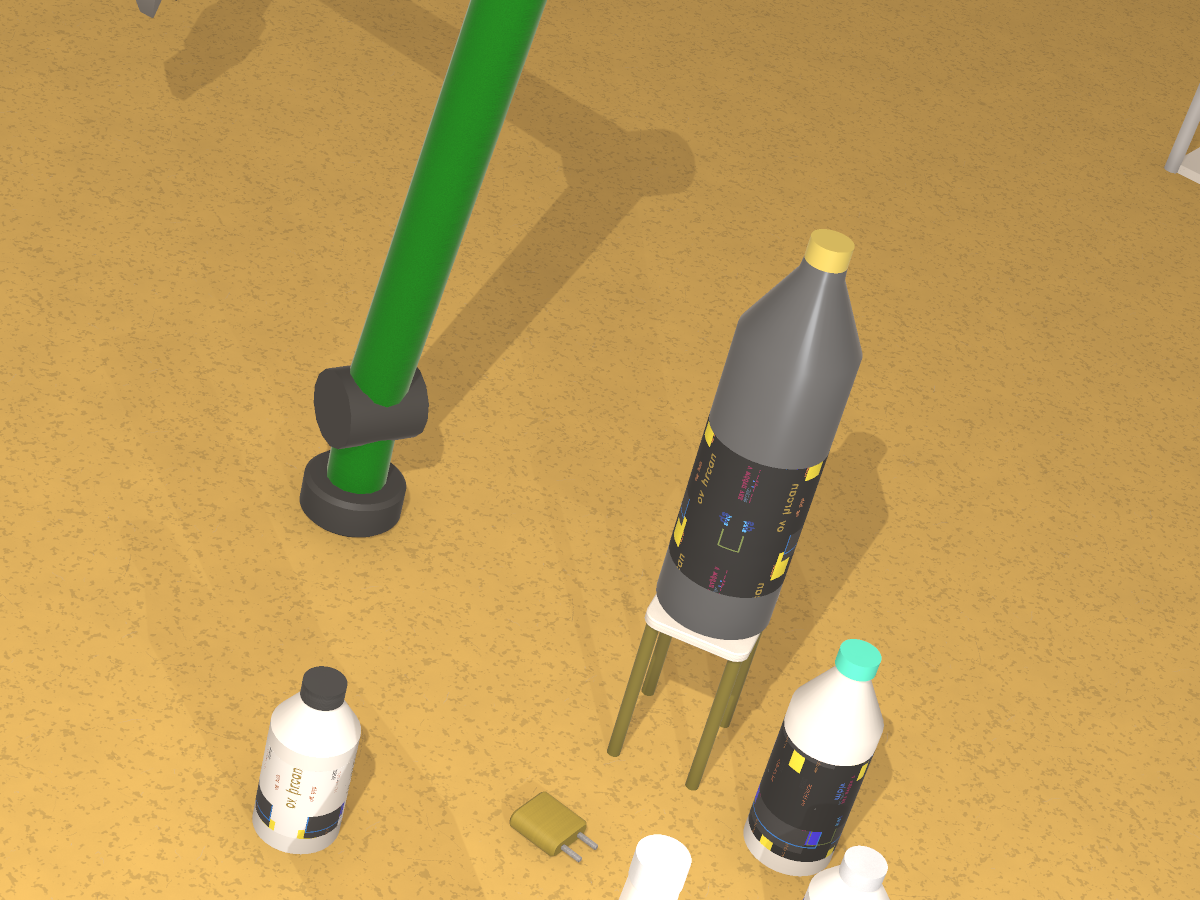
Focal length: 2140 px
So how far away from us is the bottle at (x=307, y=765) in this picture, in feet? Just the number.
4.7
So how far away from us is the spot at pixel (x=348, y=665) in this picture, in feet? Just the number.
5.4
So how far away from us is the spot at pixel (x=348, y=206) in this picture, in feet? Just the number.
7.3
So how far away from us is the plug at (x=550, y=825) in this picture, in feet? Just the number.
5.0
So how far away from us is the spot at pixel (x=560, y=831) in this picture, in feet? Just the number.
5.0
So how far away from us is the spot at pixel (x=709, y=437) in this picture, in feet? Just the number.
4.9
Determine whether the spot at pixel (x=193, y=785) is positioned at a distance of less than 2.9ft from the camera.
no
